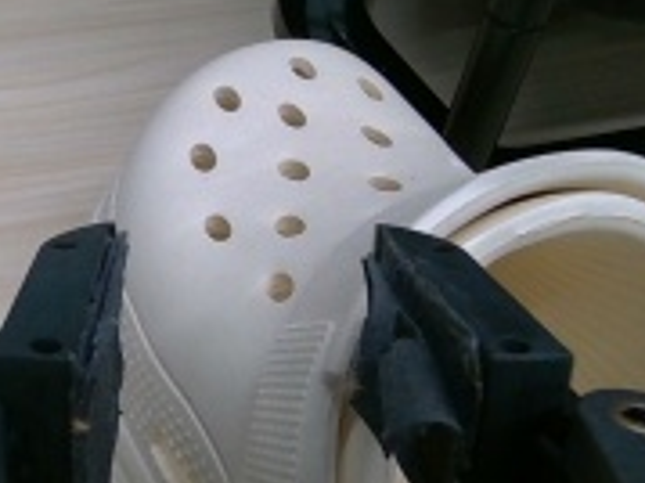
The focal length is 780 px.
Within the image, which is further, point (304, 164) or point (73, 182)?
point (73, 182)

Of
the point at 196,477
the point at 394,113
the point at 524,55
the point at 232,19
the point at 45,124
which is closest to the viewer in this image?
the point at 196,477

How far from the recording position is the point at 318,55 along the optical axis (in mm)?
215

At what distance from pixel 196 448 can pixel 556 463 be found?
0.082 m

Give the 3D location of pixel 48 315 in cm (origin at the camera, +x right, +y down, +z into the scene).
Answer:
(-2.9, 0.8, 7.9)

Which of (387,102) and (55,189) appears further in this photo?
(55,189)

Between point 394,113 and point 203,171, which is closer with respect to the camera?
point 203,171

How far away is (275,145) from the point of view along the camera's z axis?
0.188 metres

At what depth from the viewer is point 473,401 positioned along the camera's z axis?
80 millimetres

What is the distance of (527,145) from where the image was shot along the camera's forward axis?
0.311 m

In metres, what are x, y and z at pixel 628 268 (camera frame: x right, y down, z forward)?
(0.055, 0.005, 0.156)

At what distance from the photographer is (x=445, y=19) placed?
1.261ft

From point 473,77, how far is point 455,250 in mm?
143

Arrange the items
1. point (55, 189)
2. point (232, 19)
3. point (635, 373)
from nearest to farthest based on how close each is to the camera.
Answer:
point (635, 373) < point (55, 189) < point (232, 19)

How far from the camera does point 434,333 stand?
90 millimetres

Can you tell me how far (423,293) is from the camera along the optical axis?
0.305ft

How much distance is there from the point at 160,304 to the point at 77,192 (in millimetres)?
114

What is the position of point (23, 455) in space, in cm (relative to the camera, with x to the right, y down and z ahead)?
(-2.9, 2.1, 7.1)

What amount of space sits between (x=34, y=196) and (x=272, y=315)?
14.0 cm

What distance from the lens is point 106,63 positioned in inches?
12.47

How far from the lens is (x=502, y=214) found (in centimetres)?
12.8

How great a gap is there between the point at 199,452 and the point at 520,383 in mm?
79

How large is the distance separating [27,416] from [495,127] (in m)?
0.197
